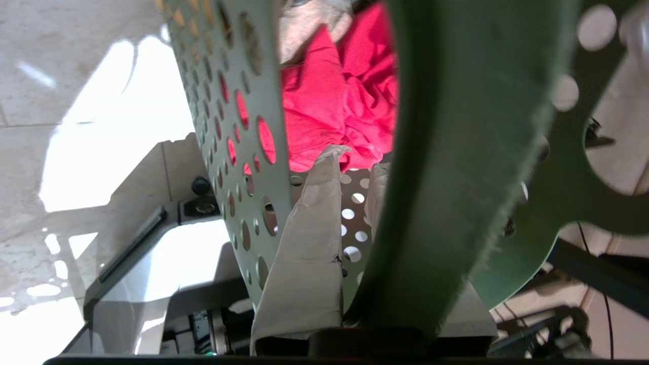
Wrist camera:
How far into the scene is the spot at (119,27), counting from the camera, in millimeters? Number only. 521
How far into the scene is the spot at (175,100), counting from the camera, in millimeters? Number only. 597
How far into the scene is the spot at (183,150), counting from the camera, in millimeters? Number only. 639
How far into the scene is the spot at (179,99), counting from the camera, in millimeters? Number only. 598
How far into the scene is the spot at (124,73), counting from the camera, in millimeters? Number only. 549
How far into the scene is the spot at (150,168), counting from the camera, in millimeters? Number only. 629
